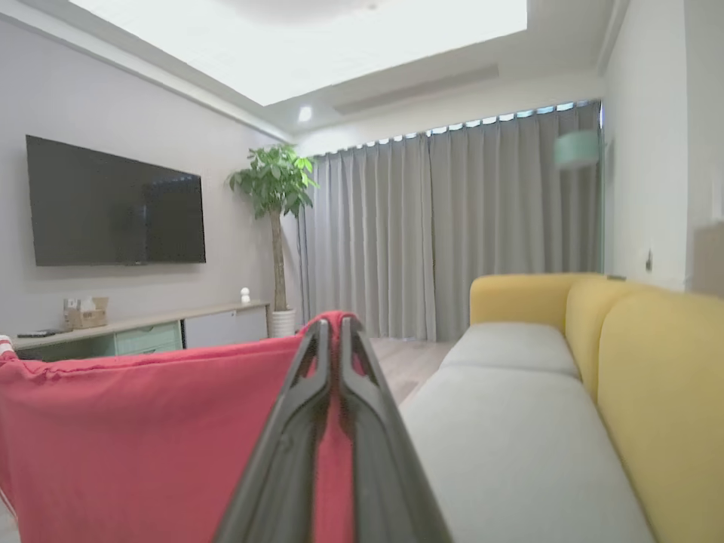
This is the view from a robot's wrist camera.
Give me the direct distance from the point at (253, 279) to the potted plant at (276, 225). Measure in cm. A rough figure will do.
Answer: ~59 cm
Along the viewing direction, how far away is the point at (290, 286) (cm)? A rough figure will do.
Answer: Maybe 420 cm.
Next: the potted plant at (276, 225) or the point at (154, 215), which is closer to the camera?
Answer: I'd say the point at (154, 215).
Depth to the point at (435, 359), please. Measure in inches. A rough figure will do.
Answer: Estimated at 120 in.
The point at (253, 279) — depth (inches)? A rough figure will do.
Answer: Roughly 145 in from the viewpoint.
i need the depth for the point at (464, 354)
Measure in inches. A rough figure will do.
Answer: 70 in, roughly.
